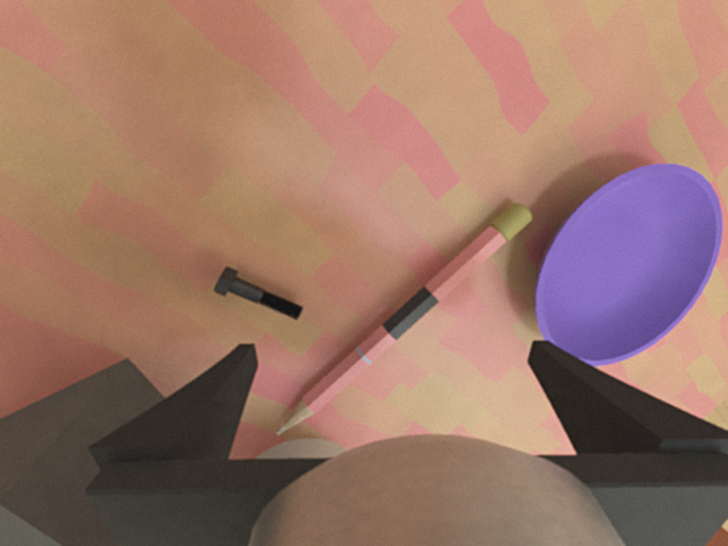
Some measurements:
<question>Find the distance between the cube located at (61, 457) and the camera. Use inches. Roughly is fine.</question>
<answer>3 inches</answer>
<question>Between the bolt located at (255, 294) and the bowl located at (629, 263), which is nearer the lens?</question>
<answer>the bolt</answer>
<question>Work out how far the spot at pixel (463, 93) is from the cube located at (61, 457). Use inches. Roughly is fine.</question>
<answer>6 inches</answer>
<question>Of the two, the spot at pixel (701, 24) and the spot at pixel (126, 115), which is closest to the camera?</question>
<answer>the spot at pixel (126, 115)</answer>
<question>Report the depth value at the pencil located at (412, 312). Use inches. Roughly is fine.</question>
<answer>5 inches</answer>
